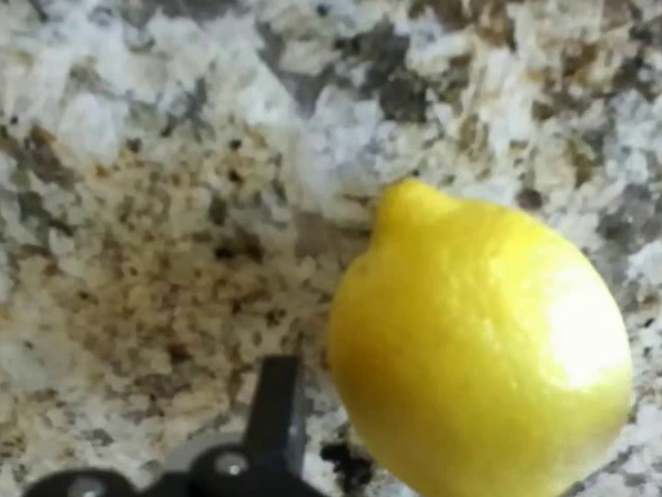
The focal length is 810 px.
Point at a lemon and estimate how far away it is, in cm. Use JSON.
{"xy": [480, 346], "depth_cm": 14.1}
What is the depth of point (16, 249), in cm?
18.1
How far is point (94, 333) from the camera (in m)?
0.193
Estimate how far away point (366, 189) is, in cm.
17.9
